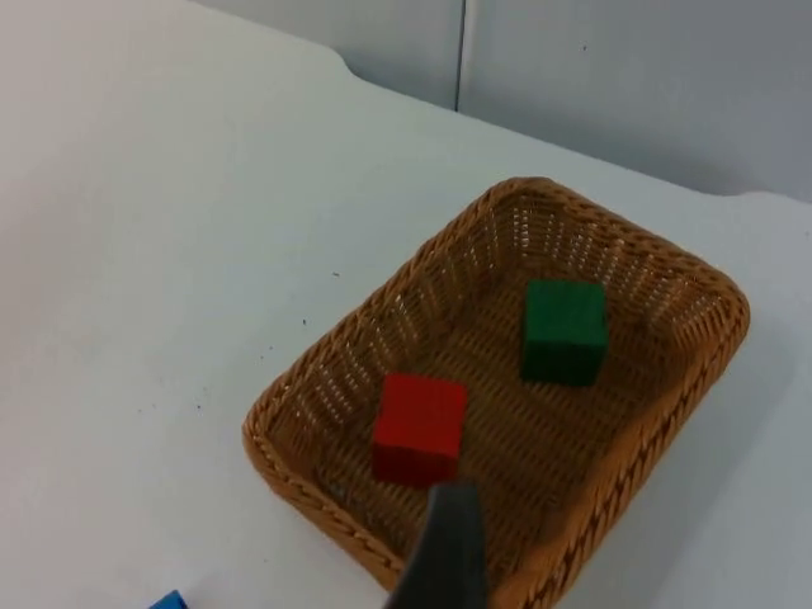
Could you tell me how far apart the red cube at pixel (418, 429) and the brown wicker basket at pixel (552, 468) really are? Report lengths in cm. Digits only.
9.8
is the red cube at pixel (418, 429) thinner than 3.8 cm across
no
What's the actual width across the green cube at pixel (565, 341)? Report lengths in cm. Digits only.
5.0
